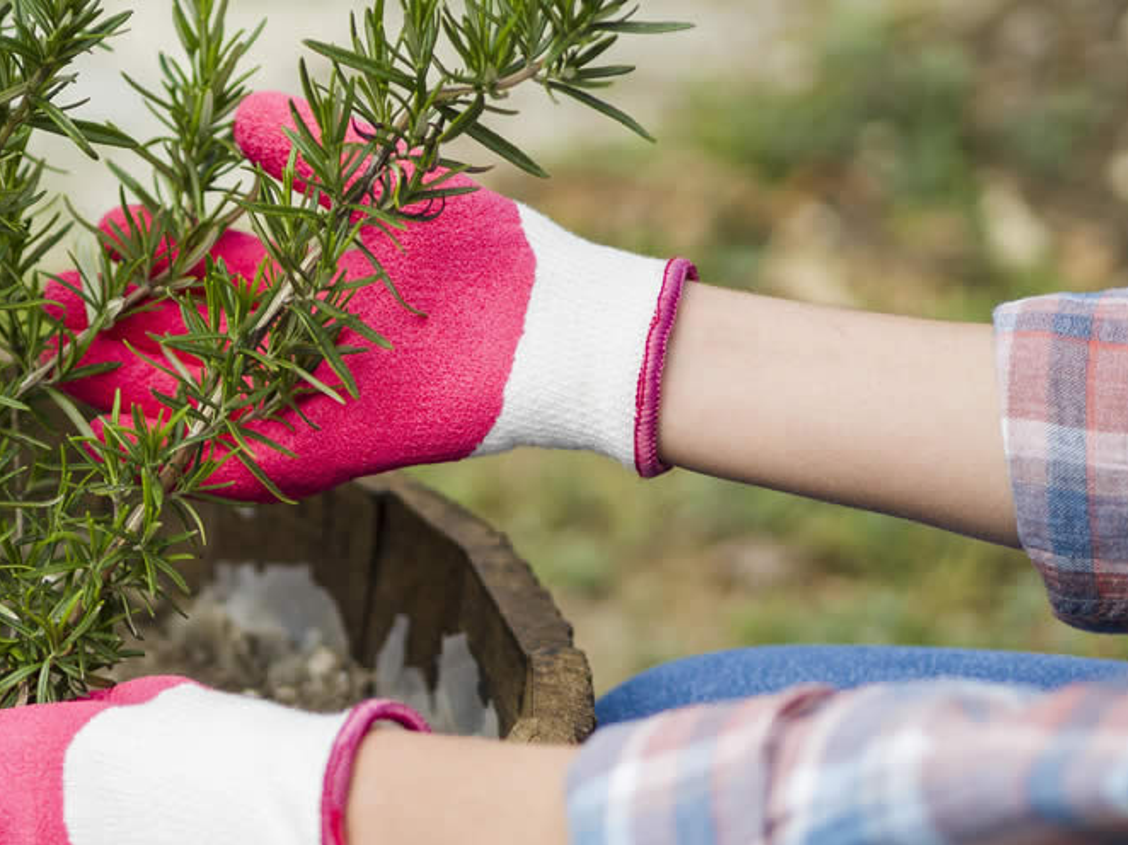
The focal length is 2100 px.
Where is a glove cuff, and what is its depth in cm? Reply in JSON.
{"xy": [590, 350], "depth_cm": 78.5}
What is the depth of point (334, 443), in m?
0.785
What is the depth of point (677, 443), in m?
0.784
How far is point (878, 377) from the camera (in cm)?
75.7
